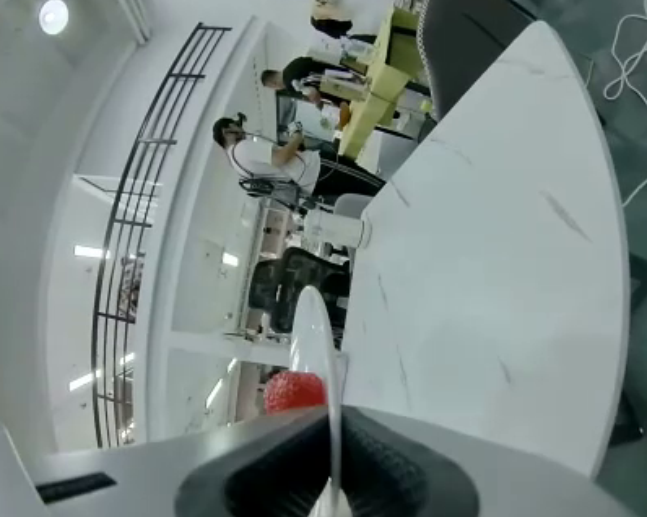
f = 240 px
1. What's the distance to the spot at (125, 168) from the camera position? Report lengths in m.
3.117 m
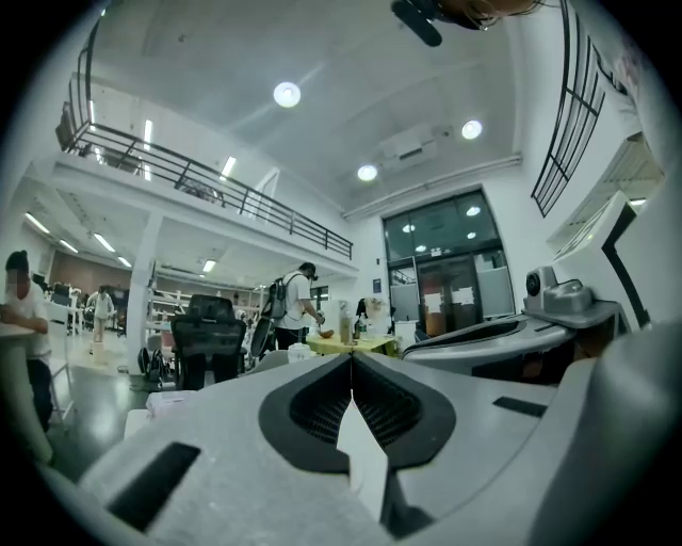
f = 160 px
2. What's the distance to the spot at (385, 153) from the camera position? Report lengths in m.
3.884 m
